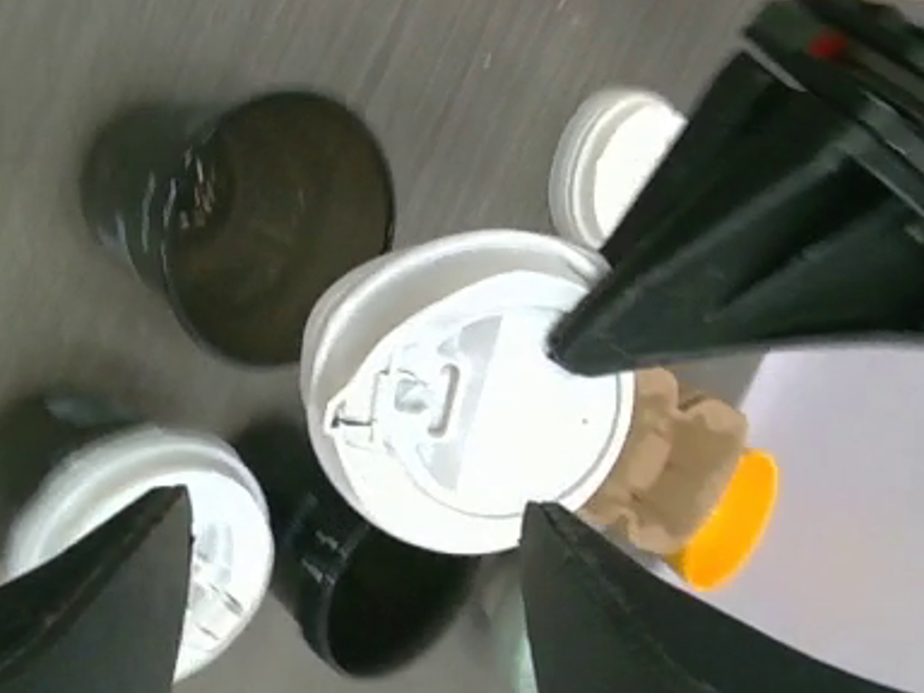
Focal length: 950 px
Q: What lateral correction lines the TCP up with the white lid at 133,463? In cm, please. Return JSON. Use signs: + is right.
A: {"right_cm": -6.9}
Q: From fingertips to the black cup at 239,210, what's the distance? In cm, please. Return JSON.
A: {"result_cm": 22.7}
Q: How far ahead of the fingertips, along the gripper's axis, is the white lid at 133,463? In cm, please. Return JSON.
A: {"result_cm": 8.7}
